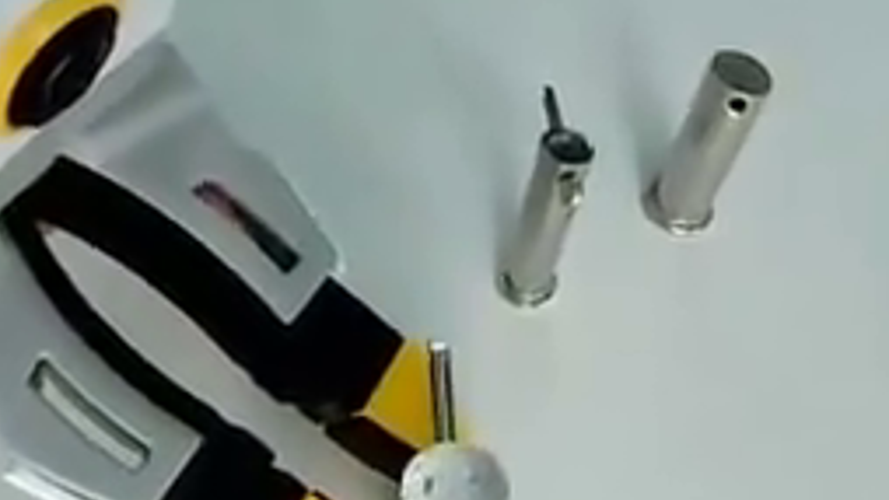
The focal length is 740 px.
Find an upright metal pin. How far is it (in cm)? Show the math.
Location: (460, 494)
Edges: (411, 463), (504, 482)
Size in the image = √((504 - 411)² + (482 - 463)²) = 95 px
Physical size ≈ 1.7 cm
Depth = focal length · physical size / size in the image = 740 · 1.7 / 95 = 13.2 cm
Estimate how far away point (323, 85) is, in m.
0.270
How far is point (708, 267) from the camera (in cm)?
23.0
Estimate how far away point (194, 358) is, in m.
0.203
